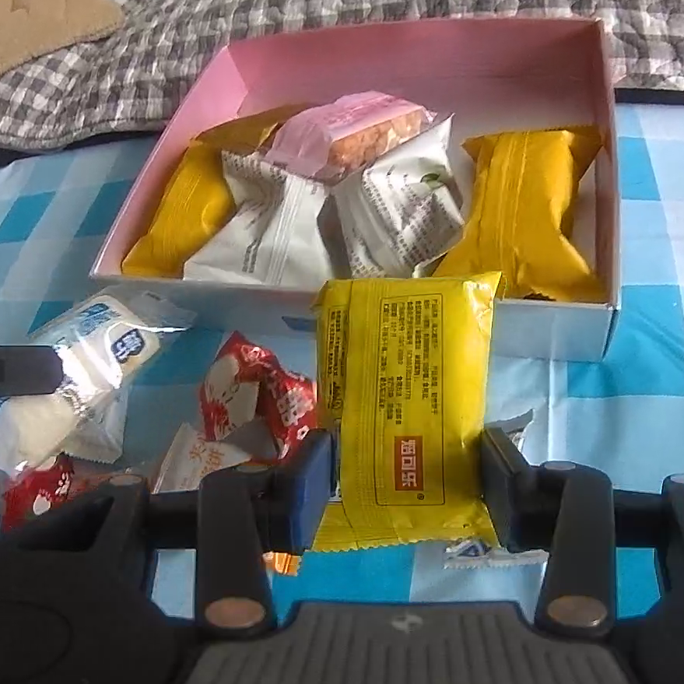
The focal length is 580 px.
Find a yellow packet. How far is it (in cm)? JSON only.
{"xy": [402, 346], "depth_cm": 14.6}
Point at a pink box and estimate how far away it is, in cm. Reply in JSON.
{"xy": [493, 72], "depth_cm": 34.1}
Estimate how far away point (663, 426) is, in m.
0.215
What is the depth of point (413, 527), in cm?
13.4
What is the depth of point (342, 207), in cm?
25.1
